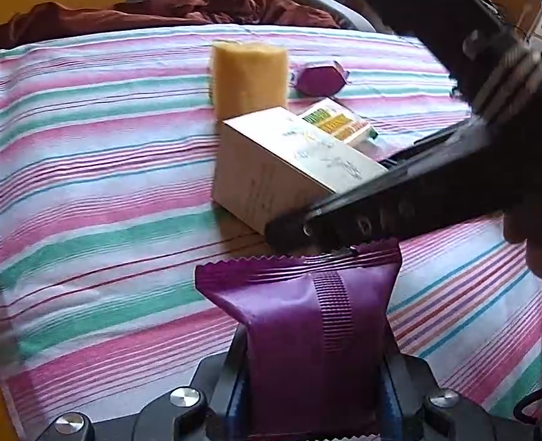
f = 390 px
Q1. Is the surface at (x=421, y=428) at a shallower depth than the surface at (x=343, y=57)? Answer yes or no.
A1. yes

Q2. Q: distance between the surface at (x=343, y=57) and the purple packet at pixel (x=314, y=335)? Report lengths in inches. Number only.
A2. 18

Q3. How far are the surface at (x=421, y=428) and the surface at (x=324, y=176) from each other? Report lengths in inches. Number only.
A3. 5

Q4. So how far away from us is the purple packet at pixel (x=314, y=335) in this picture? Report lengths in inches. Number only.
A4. 4

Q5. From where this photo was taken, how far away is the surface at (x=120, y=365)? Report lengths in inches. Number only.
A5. 6

